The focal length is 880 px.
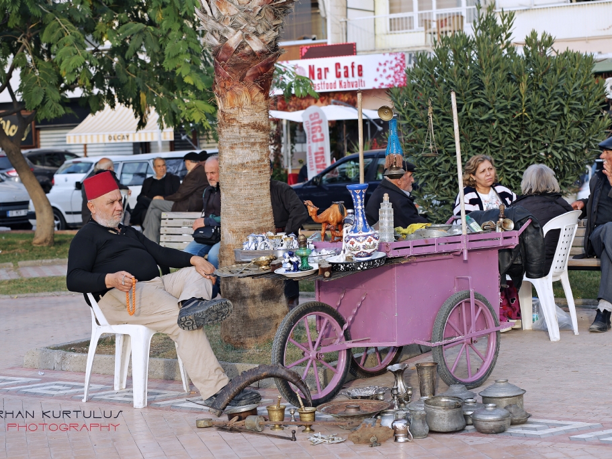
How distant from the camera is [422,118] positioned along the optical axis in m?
11.1

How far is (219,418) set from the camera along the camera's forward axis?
5796mm

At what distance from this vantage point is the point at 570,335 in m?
8.25

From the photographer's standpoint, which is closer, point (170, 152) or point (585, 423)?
point (585, 423)

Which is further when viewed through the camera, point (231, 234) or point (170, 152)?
point (170, 152)

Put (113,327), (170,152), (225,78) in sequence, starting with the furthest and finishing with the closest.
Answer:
(170,152) > (225,78) > (113,327)

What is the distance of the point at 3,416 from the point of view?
5.98 metres

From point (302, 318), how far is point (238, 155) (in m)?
2.11

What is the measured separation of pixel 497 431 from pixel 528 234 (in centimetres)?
270

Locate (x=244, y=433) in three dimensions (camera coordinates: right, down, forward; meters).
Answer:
(-0.38, 1.27, 5.46)

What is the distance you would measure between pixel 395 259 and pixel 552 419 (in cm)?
146

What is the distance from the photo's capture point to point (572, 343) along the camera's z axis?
787cm

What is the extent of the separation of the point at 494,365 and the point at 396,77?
66.6ft

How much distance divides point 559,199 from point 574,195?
37.1 feet

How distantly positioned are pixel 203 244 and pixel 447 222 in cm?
339

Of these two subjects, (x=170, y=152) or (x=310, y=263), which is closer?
(x=310, y=263)

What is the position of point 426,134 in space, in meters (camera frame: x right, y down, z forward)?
(1.39, -1.09, 10.12)

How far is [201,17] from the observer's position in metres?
7.66

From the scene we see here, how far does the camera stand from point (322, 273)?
19.1 feet

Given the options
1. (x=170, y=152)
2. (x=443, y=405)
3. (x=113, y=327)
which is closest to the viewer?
(x=443, y=405)

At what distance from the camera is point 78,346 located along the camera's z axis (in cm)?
812

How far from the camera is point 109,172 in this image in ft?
21.2

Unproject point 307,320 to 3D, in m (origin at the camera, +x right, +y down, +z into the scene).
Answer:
(0.01, 0.62, 6.00)
